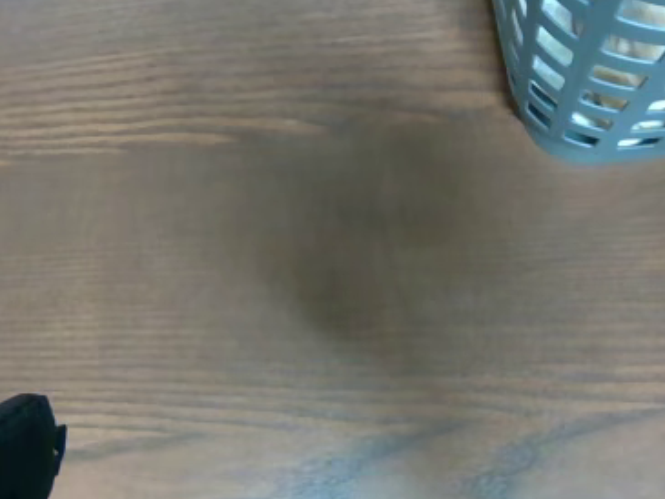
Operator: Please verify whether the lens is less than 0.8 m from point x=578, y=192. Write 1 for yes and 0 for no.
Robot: 1
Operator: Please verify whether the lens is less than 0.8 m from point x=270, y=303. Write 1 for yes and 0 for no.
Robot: 1
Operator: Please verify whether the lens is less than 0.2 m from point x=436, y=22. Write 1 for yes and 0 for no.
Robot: 0
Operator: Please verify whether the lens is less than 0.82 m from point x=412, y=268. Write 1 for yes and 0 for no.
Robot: 1
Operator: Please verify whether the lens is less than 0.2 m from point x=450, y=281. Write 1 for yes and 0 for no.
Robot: 0
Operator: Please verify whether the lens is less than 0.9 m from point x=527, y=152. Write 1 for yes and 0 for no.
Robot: 1
